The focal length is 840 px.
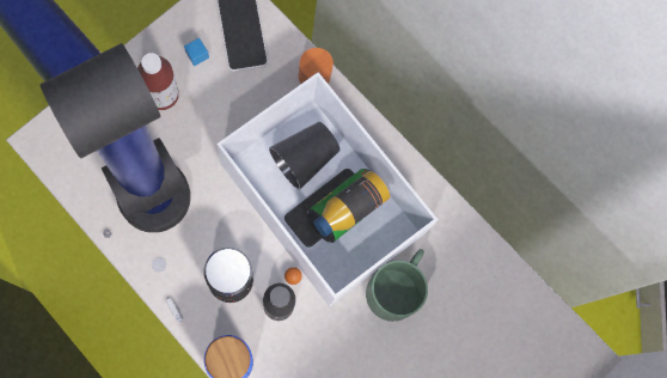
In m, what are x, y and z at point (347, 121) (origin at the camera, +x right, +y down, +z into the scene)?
(0.022, -0.109, 1.369)

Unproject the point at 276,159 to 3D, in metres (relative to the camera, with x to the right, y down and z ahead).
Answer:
(-0.096, -0.049, 1.416)

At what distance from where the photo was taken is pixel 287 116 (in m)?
1.433

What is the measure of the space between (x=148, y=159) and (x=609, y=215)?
3.262 feet

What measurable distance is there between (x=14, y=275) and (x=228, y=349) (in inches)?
49.15

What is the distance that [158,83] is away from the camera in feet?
4.371

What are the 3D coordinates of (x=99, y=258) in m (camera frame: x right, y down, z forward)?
(-0.640, 0.192, 2.275)

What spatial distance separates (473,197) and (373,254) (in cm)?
86.2

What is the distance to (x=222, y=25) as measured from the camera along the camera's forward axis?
1476 millimetres

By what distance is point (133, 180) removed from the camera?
113.4 cm

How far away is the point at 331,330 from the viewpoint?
1373 mm

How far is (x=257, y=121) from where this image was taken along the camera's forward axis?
4.384 feet

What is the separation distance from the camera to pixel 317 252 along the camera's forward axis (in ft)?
4.586

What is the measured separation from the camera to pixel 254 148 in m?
1.432

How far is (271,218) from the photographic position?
4.276ft
